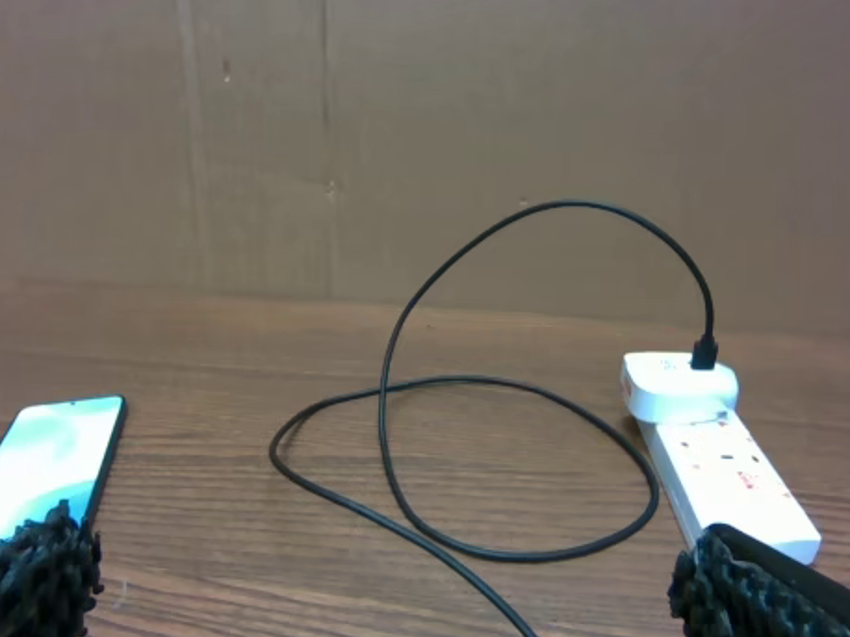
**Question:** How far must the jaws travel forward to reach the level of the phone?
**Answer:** 23.7cm

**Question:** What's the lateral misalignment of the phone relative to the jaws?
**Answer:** 22.8cm left

